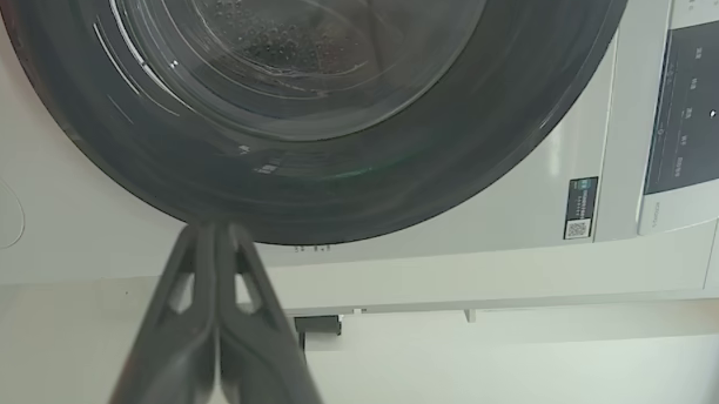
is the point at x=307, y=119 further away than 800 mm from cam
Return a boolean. false
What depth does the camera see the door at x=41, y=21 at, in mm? 430 mm
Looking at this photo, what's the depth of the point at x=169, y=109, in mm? 491 mm
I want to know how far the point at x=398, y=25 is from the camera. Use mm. 518 mm
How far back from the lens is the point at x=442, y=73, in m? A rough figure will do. 0.52 m
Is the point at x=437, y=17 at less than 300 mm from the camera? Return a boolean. false
